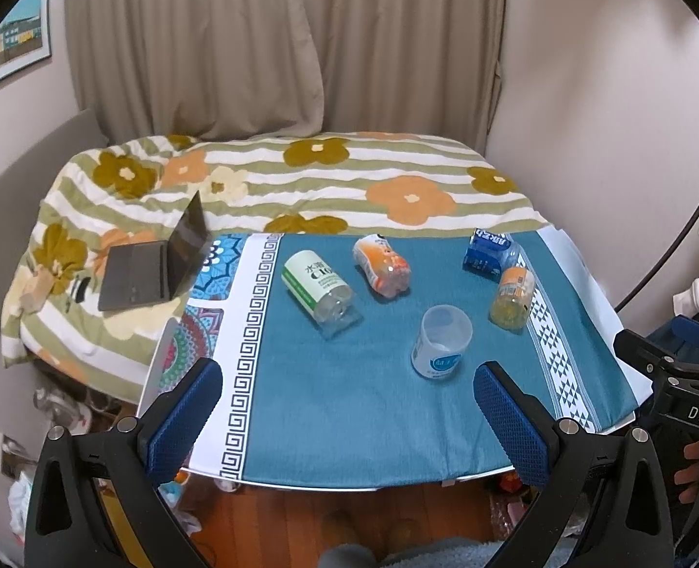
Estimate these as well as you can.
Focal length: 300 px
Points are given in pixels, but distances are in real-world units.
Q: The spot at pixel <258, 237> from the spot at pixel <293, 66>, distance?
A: 100 cm.
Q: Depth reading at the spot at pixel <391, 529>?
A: 72 cm.
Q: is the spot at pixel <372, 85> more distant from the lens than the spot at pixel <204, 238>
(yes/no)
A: Yes.
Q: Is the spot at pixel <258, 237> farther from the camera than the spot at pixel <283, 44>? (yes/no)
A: No.
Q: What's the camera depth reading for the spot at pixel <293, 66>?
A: 103 cm.
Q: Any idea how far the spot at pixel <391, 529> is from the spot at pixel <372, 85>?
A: 184 cm.
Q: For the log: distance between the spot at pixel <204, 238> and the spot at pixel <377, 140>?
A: 87 cm.
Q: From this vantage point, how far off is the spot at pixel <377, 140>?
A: 118 cm.
